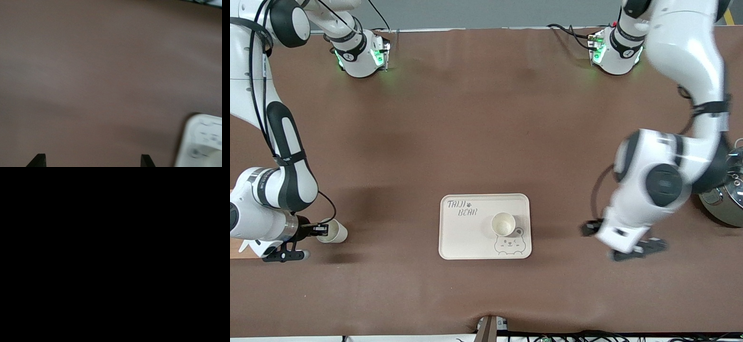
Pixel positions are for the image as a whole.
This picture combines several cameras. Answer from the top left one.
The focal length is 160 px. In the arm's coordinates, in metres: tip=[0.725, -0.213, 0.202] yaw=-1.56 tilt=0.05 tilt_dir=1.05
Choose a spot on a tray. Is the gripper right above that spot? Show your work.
Tray: at (207, 145)
Going straight down, the gripper lands at: (103, 123)
Gap right in the image ≈ 0.233 m
Gap up in the image ≈ -0.055 m
Image right, in the arm's axes = (cos(yaw), sin(yaw)) = (cos(-1.56), sin(-1.56)) = (0.011, -1.000)
Image up, in the arm's axes = (-sin(yaw), cos(yaw)) = (1.000, 0.011)
Move = gap right × image right + gap up × image up = 0.233 × (0.011, -1.000) + (-0.055) × (1.000, 0.011) = (-0.052, -0.234) m
Goal = tip + move = (0.725, -0.213) + (-0.052, -0.234) = (0.673, -0.447) m
Distance to move = √((-0.052)² + (-0.234)²) = 0.240 m
Lined up (within 0.02 m)? 0.240 ≥ 0.02, so no
